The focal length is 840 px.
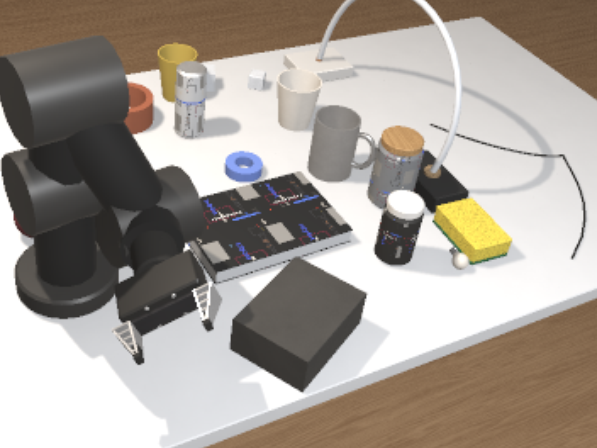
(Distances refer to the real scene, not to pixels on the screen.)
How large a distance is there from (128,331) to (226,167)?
519mm

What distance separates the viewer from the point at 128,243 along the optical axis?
1054 millimetres

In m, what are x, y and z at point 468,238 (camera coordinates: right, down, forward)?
(0.267, 0.022, 1.324)

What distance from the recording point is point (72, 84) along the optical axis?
0.919 metres

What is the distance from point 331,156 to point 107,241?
0.460m

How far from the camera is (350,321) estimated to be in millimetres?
1154

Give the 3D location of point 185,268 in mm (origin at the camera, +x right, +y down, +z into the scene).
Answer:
(-132, 53, 983)

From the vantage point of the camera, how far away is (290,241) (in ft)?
4.210

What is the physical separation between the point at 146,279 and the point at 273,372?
22.8 centimetres

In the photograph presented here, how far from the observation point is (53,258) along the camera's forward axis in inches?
43.57

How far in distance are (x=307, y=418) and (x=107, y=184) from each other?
3.168 feet

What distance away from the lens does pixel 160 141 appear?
147.9 cm

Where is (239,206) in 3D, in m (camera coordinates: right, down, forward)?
(-0.093, -0.028, 1.333)

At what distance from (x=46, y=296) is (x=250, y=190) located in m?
0.385

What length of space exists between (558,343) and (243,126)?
1.035 meters

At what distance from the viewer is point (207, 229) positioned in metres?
1.280

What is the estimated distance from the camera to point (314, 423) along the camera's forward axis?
182.0 centimetres

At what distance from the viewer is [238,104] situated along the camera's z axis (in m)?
1.602
